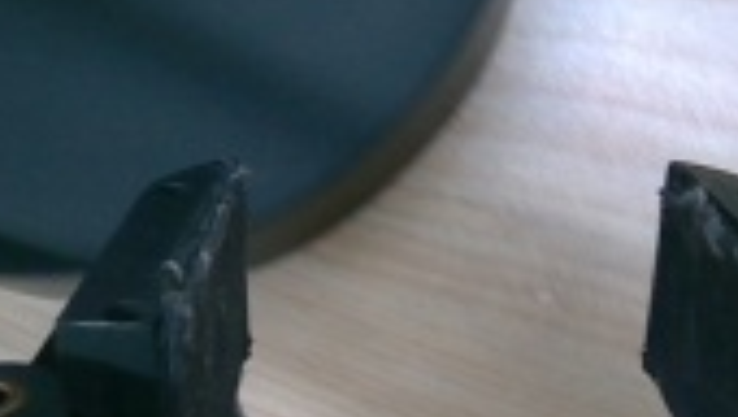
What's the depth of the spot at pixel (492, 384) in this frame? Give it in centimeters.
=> about 15 centimeters
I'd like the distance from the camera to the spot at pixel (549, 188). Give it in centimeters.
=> about 16 centimeters
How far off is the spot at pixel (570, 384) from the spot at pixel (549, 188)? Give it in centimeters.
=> about 3 centimeters
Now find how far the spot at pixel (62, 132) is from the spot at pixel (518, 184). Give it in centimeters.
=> about 8 centimeters
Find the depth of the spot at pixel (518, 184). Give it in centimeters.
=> about 16 centimeters
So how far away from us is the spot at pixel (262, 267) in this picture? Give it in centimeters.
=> about 16 centimeters
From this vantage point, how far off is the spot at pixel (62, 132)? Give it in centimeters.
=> about 17 centimeters
